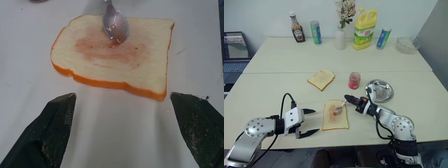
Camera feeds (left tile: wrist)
Of point (130, 13) and point (62, 47), the more distant from the viewpoint is point (130, 13).
The camera sees the small shiny silver metal spoon at (115, 24) at a depth of 16.2 centimetres.
From the viewpoint of this photo, point (198, 85) is 13.9 centimetres away.
Point (119, 64) lies at roughly 14.4 centimetres from the camera.
From the small shiny silver metal spoon at (115, 24) to point (211, 24) it is 12.7 centimetres.
Measured in 3D, the distance from point (62, 47) to point (119, 64) is 7.1 centimetres.
